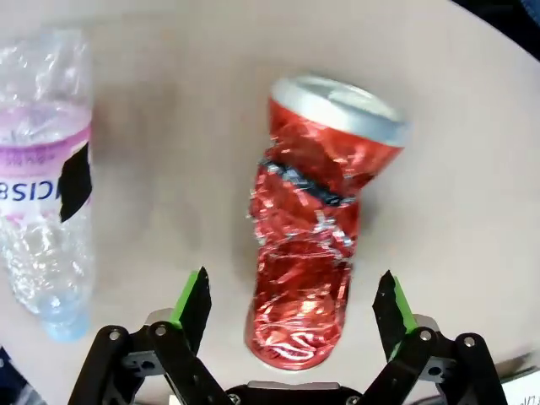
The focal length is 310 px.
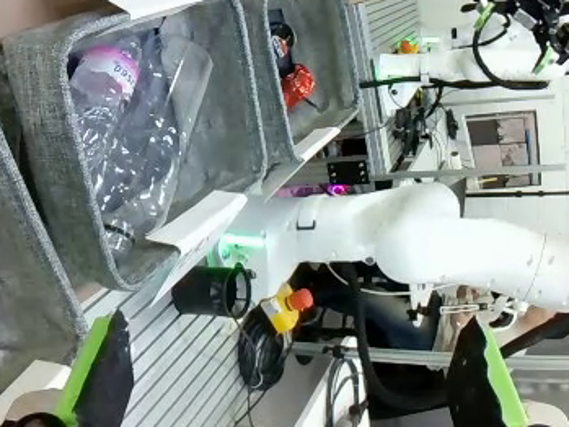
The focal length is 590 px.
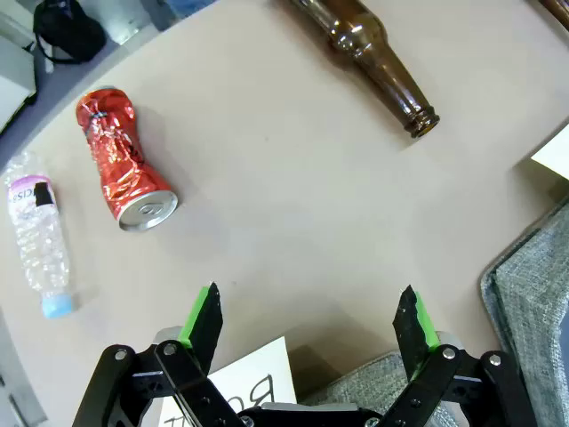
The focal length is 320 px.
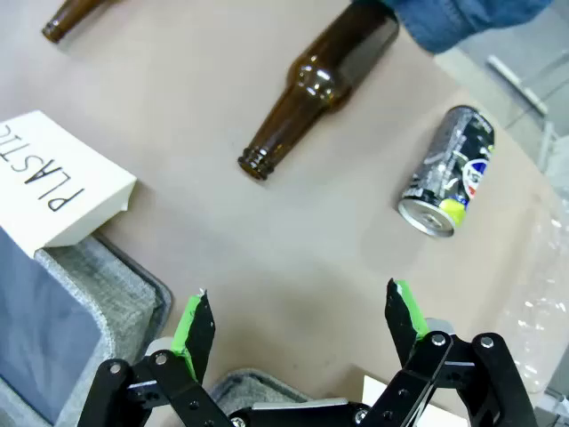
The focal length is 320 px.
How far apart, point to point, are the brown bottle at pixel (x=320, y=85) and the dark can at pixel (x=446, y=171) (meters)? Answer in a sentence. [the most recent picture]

The direct distance between the brown bottle at pixel (x=320, y=85) and the dark can at pixel (x=446, y=171) works out to 0.119 meters.

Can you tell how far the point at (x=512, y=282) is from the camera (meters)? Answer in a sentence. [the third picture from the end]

Measured from the camera, the point at (x=512, y=282) is 0.811 meters away.

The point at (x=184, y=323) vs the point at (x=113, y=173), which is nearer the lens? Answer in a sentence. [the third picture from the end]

Comparing the point at (x=184, y=323) with the point at (x=113, y=173), the nearer to the camera is the point at (x=113, y=173).

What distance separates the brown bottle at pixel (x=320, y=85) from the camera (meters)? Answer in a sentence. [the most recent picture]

The brown bottle at pixel (x=320, y=85) has a depth from the camera of 0.226 meters.

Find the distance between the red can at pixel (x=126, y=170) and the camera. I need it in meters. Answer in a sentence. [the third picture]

The range from the camera to the red can at pixel (x=126, y=170) is 0.224 meters.

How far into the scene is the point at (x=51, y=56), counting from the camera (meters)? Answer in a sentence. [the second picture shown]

The distance from the camera to the point at (x=51, y=56) comes out to 0.392 meters.

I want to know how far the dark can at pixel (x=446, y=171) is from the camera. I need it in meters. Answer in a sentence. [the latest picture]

Measured from the camera, the dark can at pixel (x=446, y=171) is 0.232 meters away.

